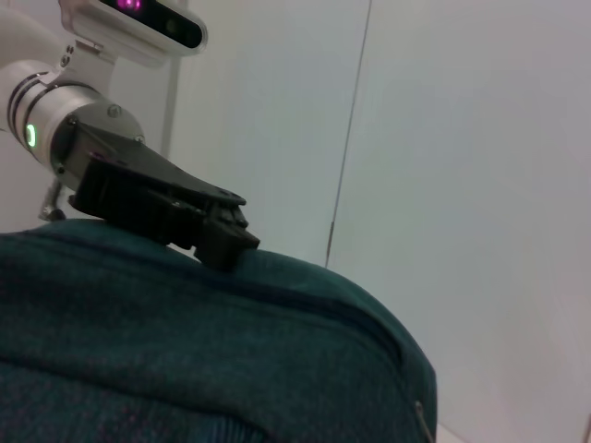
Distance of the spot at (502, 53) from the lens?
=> Estimated at 18.9in.
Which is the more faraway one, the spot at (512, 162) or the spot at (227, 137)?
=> The spot at (227, 137) is the farther one.
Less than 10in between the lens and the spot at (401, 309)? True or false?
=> false
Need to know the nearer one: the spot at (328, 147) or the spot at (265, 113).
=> The spot at (328, 147) is closest.
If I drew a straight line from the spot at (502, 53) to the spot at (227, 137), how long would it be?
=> Estimated: 23.2in.
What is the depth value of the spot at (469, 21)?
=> 20.3in from the camera.
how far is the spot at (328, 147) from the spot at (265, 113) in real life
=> approx 7.5in
